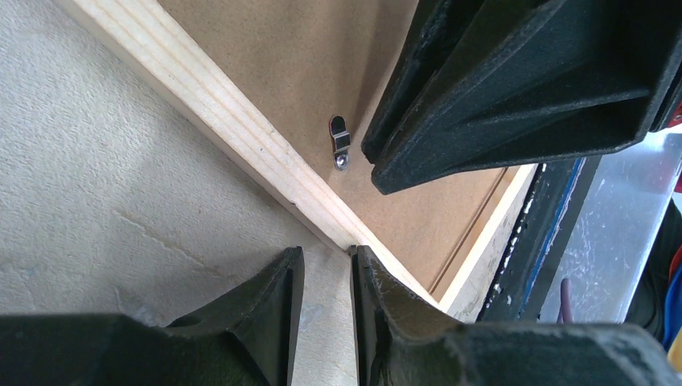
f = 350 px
Please estimate the fingertips' distance from the thin brown backing board at (306, 52). In inches, please. Tell me briefly.
3.2 inches in a straight line.
